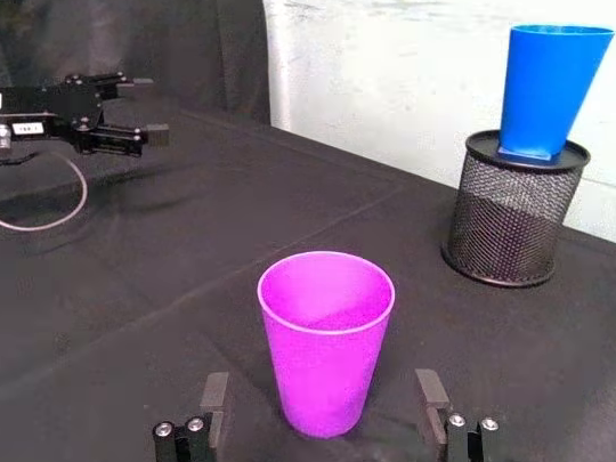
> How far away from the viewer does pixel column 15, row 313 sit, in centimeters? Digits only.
31.5
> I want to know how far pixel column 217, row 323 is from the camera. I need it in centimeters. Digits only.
31.1
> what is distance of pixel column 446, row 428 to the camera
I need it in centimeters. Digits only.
14.0
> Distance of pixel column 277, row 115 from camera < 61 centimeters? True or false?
false
